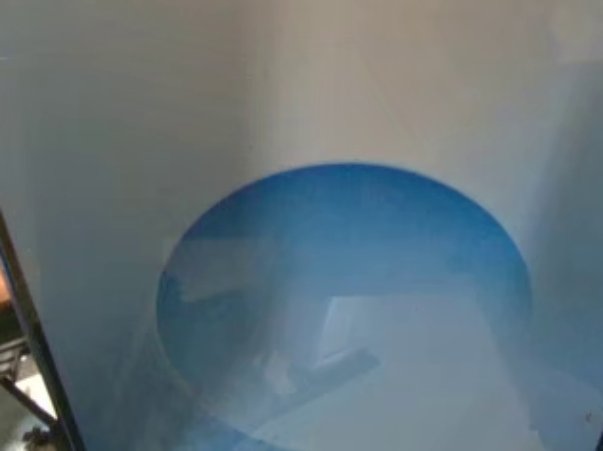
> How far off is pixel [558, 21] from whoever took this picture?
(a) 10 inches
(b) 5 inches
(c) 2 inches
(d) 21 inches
c
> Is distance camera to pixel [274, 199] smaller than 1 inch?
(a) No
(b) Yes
a
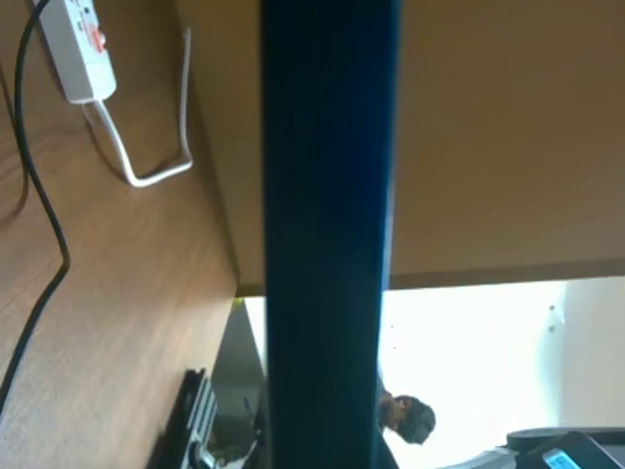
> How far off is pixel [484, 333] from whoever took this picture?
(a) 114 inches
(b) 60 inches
a
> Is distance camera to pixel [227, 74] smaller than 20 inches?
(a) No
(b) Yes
a
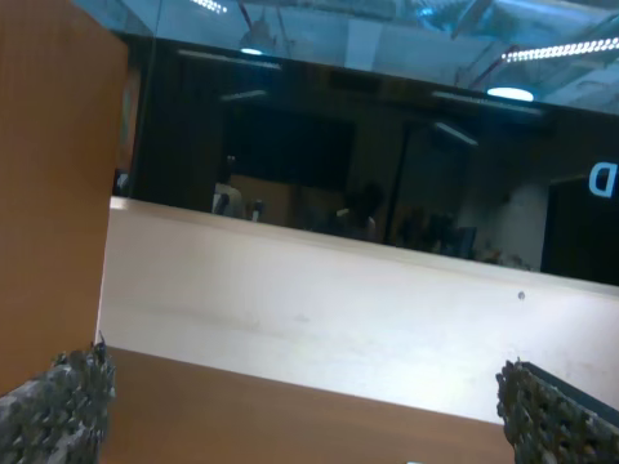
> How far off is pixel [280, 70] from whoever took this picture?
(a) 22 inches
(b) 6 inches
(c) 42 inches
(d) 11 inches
c
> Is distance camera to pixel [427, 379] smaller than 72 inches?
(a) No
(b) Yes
b
